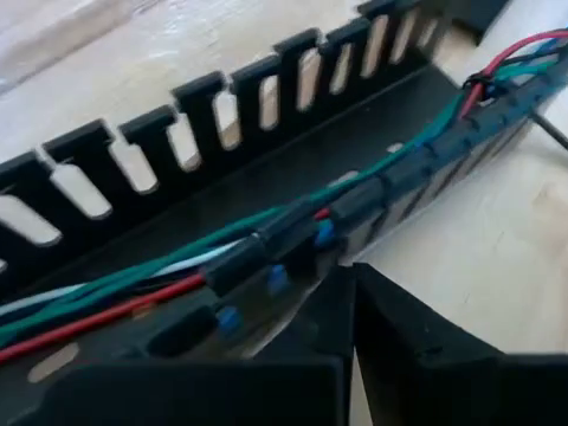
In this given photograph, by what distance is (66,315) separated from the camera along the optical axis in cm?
12.0

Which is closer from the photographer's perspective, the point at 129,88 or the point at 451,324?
the point at 451,324

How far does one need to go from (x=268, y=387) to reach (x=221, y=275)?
0.183ft

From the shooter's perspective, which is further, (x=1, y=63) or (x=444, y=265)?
(x=1, y=63)

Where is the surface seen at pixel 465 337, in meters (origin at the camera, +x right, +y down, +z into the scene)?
(0.031, 0.021, 0.062)

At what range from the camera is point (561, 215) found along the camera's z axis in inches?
6.43

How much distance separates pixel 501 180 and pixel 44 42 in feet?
0.748

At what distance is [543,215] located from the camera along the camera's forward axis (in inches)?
6.42

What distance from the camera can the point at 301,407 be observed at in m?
0.036

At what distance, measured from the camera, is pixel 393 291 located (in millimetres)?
83

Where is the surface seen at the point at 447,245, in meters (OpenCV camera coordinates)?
(0.070, 0.014, 0.156)

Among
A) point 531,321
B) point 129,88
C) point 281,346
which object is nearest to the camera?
point 281,346

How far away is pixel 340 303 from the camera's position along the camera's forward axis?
77 millimetres

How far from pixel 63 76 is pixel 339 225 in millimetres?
159

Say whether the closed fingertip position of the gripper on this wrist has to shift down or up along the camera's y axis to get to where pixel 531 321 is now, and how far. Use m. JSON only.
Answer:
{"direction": "down", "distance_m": 0.024}

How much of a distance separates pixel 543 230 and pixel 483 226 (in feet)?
0.094

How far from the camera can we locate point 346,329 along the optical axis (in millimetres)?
67

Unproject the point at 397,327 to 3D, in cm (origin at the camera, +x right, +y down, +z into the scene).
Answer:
(2.0, 2.0, 6.7)

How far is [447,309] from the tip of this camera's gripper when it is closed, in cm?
6.1

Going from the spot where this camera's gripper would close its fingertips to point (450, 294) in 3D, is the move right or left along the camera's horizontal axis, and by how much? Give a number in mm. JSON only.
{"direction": "right", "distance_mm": 46}

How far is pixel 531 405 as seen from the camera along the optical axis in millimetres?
34

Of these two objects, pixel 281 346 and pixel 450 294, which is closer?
pixel 281 346

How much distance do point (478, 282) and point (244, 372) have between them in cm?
14.2

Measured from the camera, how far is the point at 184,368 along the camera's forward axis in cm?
3.6

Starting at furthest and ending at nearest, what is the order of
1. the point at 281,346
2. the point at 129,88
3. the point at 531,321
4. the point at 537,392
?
the point at 129,88 → the point at 531,321 → the point at 281,346 → the point at 537,392

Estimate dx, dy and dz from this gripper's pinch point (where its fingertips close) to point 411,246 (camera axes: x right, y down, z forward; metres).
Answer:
(0.032, -0.006, 0.048)

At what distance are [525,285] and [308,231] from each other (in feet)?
0.371
